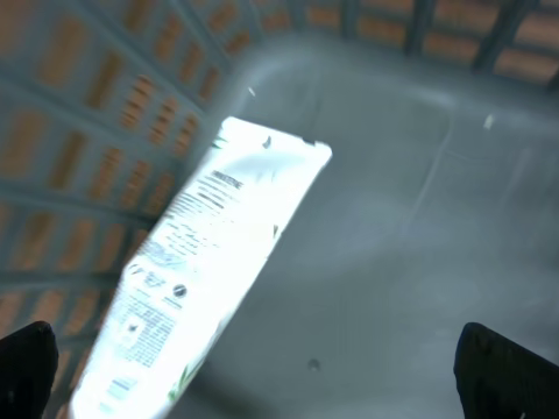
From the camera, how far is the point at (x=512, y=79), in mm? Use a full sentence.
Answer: Along the camera's viewing axis, the point at (x=512, y=79) is 202 millimetres out.
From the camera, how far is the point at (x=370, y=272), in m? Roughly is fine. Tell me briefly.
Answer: The point at (x=370, y=272) is at a depth of 0.21 metres.
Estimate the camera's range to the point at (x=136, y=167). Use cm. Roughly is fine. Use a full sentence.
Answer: The point at (x=136, y=167) has a depth from the camera of 19 centimetres.
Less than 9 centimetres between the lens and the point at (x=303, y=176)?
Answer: no
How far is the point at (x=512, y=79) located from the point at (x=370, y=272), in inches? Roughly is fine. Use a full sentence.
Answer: The vector from the point at (x=512, y=79) to the point at (x=370, y=272) has a length of 5 inches.
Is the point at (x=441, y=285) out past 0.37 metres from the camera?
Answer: no
